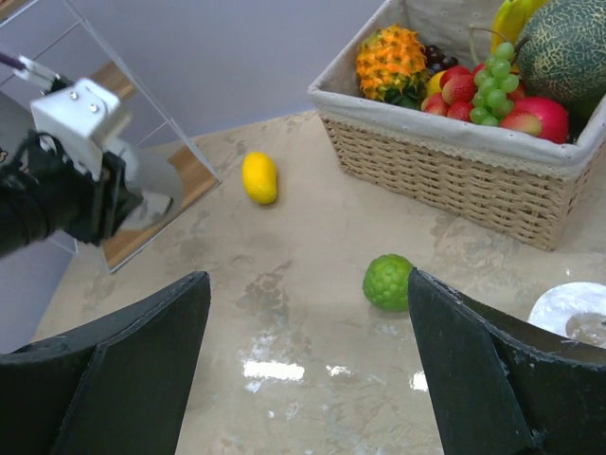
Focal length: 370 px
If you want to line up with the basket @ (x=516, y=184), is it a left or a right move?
Right.
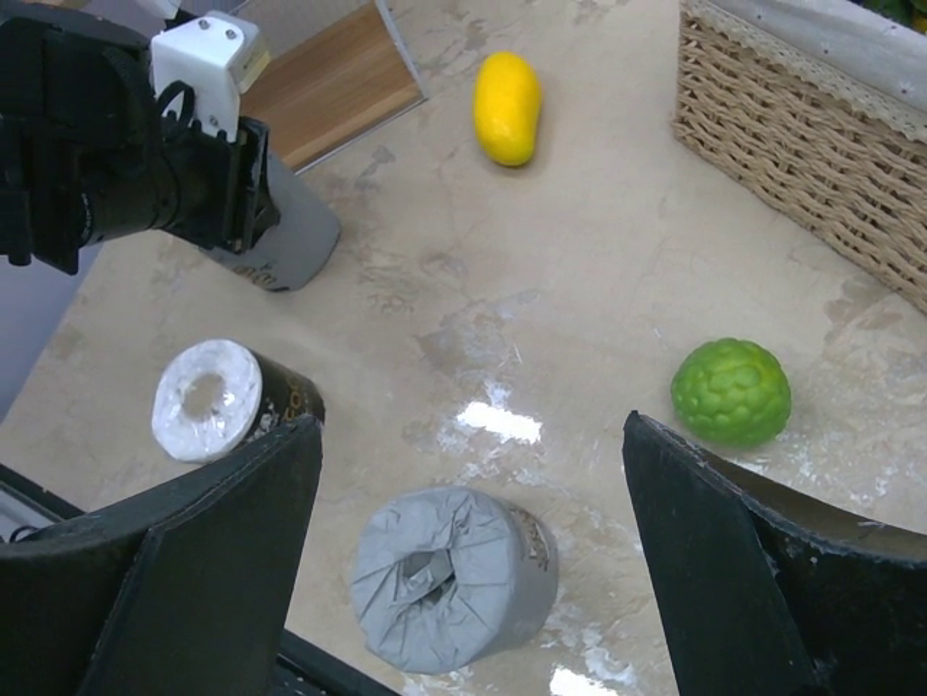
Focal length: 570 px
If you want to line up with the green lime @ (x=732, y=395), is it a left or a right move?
Right.
